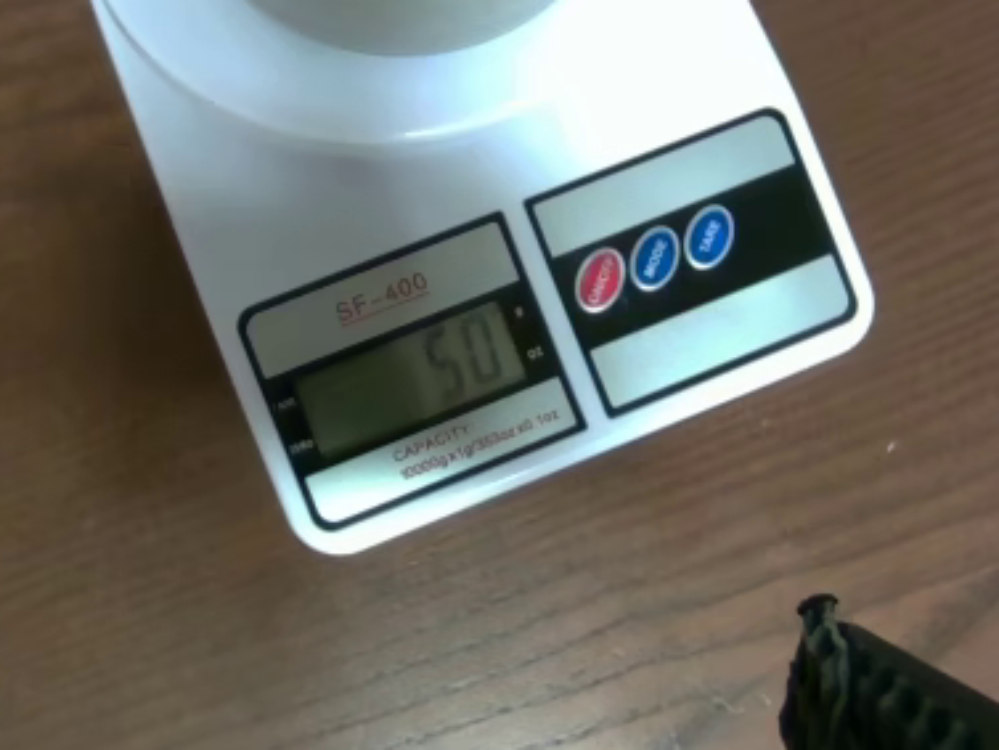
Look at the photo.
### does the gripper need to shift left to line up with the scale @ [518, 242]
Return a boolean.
false

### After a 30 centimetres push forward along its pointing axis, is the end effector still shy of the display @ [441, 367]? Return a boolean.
false

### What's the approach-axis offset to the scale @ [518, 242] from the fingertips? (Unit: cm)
~13 centimetres

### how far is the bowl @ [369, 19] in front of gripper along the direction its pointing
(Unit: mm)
~113 millimetres

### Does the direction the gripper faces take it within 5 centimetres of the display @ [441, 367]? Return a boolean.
true

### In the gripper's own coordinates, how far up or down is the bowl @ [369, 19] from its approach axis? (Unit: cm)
up 6 centimetres

